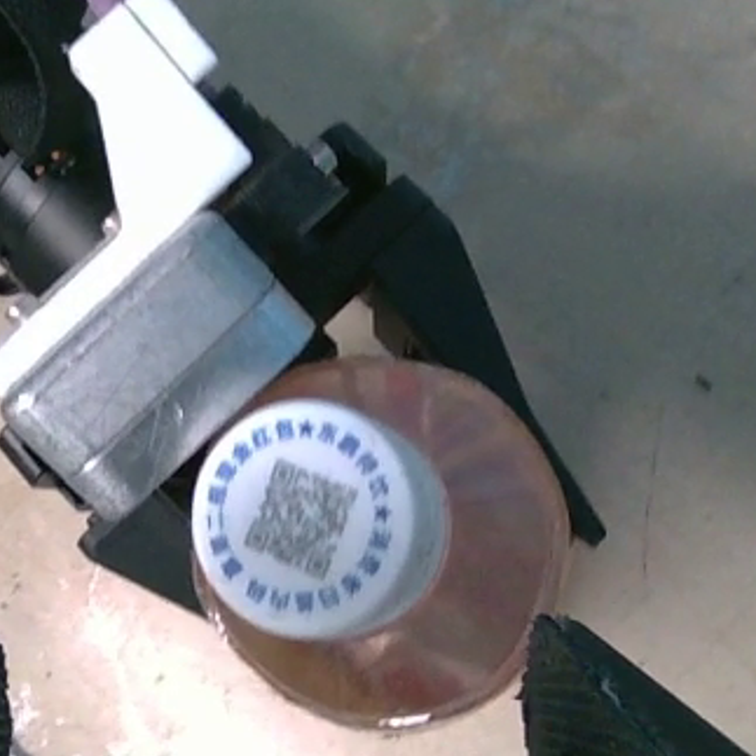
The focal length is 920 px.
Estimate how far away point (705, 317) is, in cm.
27.8
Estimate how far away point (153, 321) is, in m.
0.126
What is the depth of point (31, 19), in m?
0.165
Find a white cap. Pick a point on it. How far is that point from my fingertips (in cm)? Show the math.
Where the fingertips would meet: pixel (267, 670), depth ≈ 9.6 cm
White cap: pixel (317, 509), depth ≈ 11.3 cm
Forward = object depth - fingertip depth = 11.3 - 9.6 = 1.7 cm
Right of the fingertips ≈ 0.6 cm
Down from the fingertips ≈ -1.4 cm
Total distance = √(forward² + right² + down²) = √(1.7² + 0.6² + (-1.4)²) = 2.3 cm
